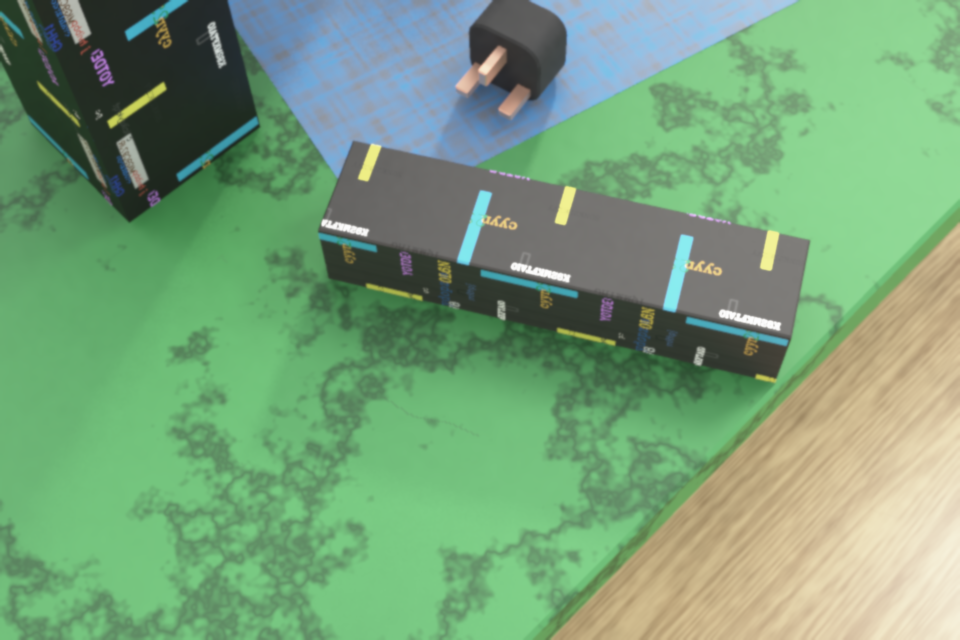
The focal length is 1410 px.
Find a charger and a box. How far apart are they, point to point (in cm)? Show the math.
Charger: pixel (515, 52), depth: about 59.0 cm
Box: pixel (565, 260), depth: about 53.2 cm
Gap in the image plane: about 9.1 cm
Depth gap = 59.0 - 53.2 = 5.8 cm
Straight-line distance = sqrt(gap in the image plane^2 + depth gap^2) = sqrt(9.1^2 + 5.8^2) = 10.8 cm
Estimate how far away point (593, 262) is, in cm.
53.1
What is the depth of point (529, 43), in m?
0.585
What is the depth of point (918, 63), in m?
0.622
